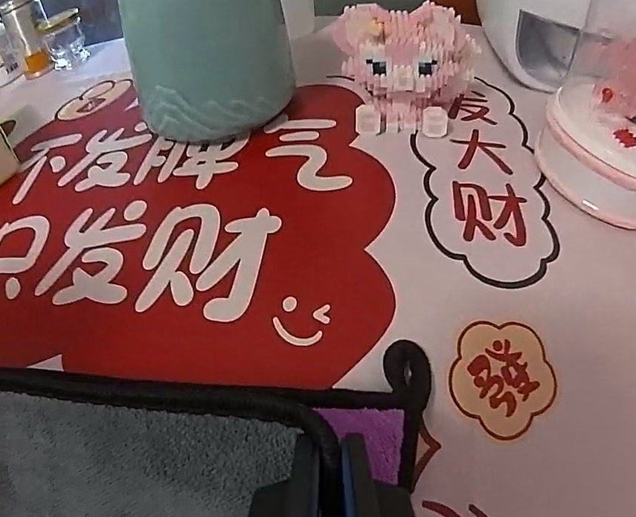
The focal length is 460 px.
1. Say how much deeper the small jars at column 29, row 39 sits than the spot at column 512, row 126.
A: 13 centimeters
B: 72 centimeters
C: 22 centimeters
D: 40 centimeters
A
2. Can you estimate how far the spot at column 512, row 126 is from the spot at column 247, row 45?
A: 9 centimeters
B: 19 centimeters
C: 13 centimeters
B
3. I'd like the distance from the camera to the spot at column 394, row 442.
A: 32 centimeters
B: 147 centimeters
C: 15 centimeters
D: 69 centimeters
C
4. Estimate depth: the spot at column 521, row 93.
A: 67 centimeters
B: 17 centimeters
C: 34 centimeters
C
